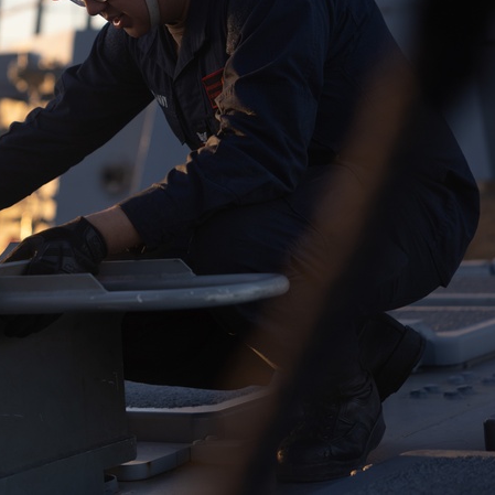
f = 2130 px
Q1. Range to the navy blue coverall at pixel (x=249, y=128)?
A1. That's 335cm.

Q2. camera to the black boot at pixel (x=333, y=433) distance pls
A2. 351cm or so.

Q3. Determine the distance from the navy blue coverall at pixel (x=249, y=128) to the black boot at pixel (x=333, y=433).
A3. About 55cm.

